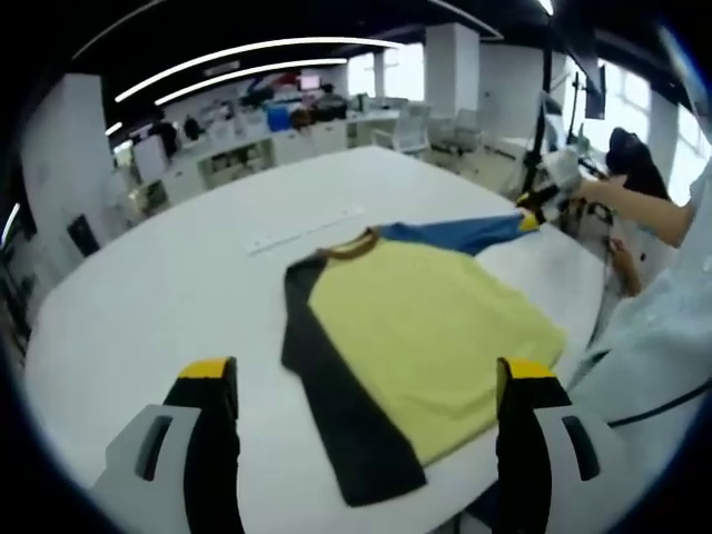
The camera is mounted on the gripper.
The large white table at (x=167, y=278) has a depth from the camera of 42.0 centimetres.
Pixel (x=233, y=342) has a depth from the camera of 30.9 centimetres.
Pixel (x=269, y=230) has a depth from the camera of 54.1 centimetres.
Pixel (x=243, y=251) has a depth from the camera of 48.2 centimetres.
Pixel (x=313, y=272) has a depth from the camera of 41.7 centimetres.
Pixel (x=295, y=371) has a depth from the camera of 27.2 centimetres.
